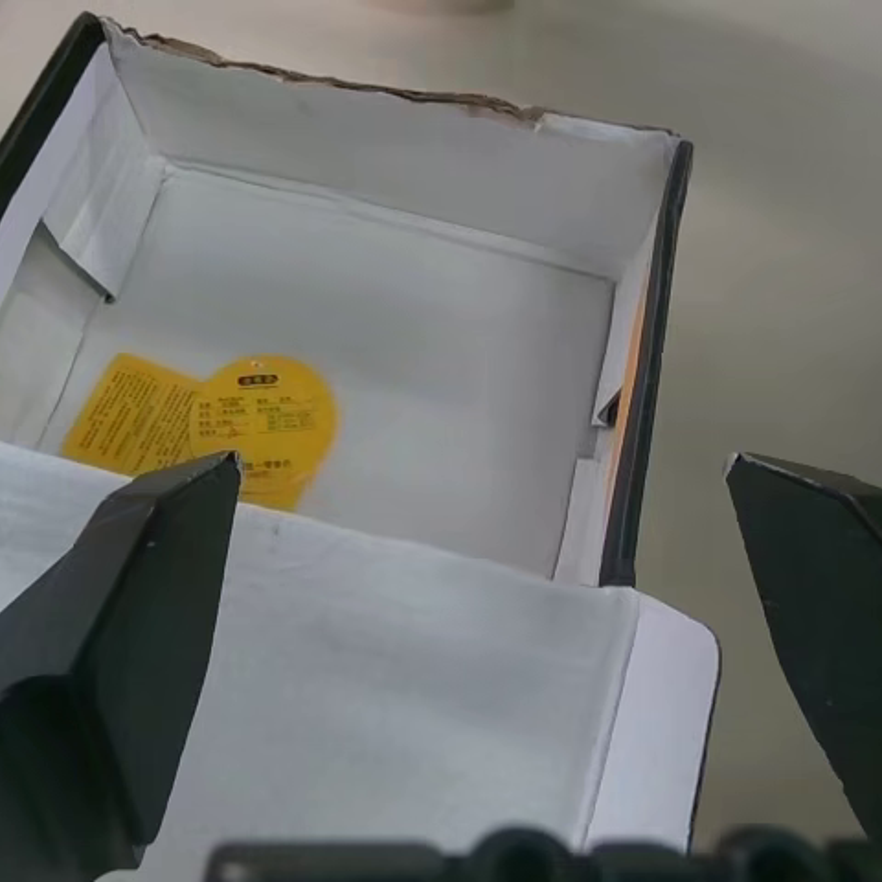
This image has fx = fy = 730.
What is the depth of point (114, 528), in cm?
7.4
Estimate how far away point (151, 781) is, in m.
0.070
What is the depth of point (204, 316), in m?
0.243
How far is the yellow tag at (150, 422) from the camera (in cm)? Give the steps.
True span: about 3.5 cm
Opposite edges: (88, 402), (188, 435)
Apparent span = sqrt((188 - 88)^2 + (435 - 402)^2) = 105 px
Distance = focal length * true span / apparent span = 730 * 3.5 / 105 = 24.3 cm
